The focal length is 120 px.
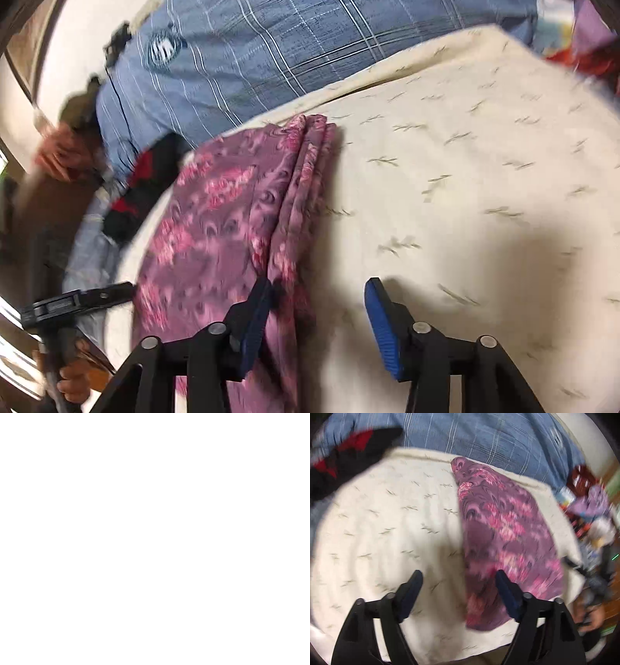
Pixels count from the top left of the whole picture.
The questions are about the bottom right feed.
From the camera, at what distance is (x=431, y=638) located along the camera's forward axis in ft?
0.361

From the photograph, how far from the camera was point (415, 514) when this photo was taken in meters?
0.167

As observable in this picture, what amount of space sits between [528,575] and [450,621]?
12.8cm

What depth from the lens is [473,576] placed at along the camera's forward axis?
12.6 centimetres

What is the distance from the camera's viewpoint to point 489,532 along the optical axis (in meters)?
0.144

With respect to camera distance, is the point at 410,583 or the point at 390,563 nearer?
the point at 410,583

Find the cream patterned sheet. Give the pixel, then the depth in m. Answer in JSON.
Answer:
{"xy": [387, 533], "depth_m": 0.142}

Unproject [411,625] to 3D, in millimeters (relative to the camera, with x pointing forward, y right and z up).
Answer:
(109, -60, -106)

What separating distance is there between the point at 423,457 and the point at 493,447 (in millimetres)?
242

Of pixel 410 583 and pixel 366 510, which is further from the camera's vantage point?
pixel 366 510

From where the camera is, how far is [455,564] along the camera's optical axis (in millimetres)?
158

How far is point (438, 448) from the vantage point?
287mm

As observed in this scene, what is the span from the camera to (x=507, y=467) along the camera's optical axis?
1.204ft

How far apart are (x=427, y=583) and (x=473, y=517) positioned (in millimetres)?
102

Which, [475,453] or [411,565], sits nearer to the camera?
[411,565]

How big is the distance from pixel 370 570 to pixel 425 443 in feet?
1.206

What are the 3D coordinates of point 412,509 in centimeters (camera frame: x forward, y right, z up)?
(17.0, -7.4, 4.9)

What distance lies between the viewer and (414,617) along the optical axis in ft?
0.380

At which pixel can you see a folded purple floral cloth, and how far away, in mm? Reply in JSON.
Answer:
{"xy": [504, 533], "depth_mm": 156}
